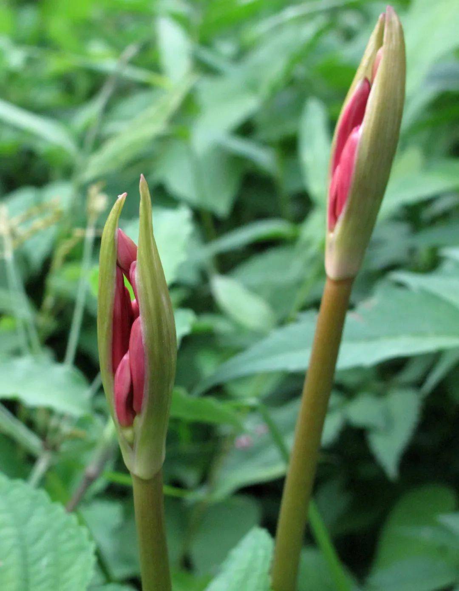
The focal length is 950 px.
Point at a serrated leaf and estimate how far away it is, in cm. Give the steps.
Position in the image: (395, 429)
Opposite edges: (387, 474), (407, 390)
Size in pixels = sqrt((407 - 387)^2 + (474 - 390)^2) = 86 px
True size ≈ 2.7 cm
Distance = focal length * true size / size in pixels = 950 * 2.7 / 86 = 29.8 cm
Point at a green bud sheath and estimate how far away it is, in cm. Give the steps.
Position in the image: (154, 341)
Opposite edges: (142, 175), (149, 478)
Size in pixels = sqrt((149 - 142)^2 + (478 - 175)^2) = 303 px
True size ≈ 5.5 cm
Distance = focal length * true size / size in pixels = 950 * 5.5 / 303 = 17.2 cm
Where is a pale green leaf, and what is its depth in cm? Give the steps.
Position in the image: (136, 134)
Opposite edges: (84, 180), (192, 81)
Size in pixels = sqrt((192 - 84)^2 + (180 - 81)^2) = 147 px
True size ≈ 5.3 cm
Distance = focal length * true size / size in pixels = 950 * 5.3 / 147 = 34.3 cm
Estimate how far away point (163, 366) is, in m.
0.174
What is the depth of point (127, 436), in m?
0.181
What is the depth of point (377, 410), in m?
0.305
